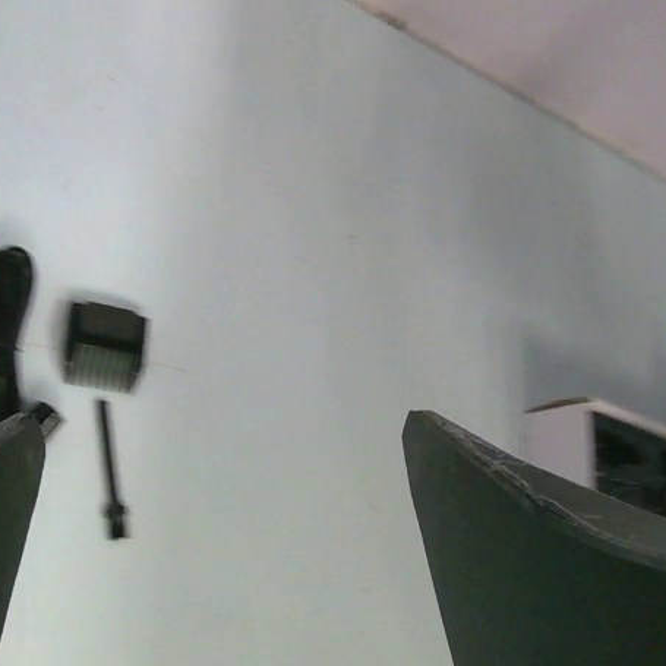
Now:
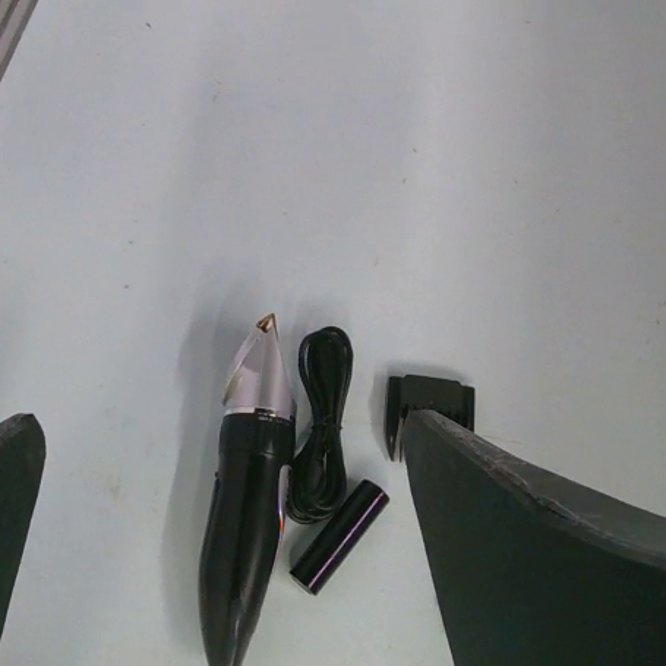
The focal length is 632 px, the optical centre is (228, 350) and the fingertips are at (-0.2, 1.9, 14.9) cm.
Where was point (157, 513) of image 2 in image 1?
out of view
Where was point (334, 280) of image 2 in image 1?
[17, 197]
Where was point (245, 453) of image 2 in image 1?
out of view
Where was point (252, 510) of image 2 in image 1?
out of view
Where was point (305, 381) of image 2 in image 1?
out of view
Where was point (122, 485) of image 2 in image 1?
out of view
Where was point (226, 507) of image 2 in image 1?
out of view
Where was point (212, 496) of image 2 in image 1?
out of view
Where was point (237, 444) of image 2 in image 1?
out of view
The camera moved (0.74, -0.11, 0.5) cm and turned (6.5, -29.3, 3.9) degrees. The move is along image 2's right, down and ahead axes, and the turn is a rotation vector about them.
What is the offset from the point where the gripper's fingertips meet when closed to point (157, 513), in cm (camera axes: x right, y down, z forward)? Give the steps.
Match in image 1: out of view, so can't triangulate
Depth by eye ≈ 34.7 cm
Right of the camera = (x - centre x) × depth / focal length = (157 - 228) × 34.7 / 632 = -3.9 cm
Down from the camera = (y - centre y) × depth / focal length = (513 - 350) × 34.7 / 632 = 8.9 cm
From the fingertips = (right, down, depth) - fingertips = (-3.9, 8.9, 34.7) - (-0.2, 1.9, 14.9) = (-3.7, 7.0, 19.8) cm
Is that point where the fingertips would close? no
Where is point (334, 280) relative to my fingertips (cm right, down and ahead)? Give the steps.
Match in image 1: (17, 197)
Lens distortion: small, but the shift is too small to rely on once the turn is undone
Depth by eye ≈ 40.0 cm
Right of the camera = (x - centre x) × depth / focal length = (334 - 228) × 40.0 / 632 = 6.7 cm
Down from the camera = (y - centre y) × depth / focal length = (280 - 350) × 40.0 / 632 = -4.4 cm
From the fingertips = (right, down, depth) - fingertips = (6.7, -4.4, 40.0) - (-0.2, 1.9, 14.9) = (6.9, -6.3, 25.1) cm
Is that point where the fingertips would close? no
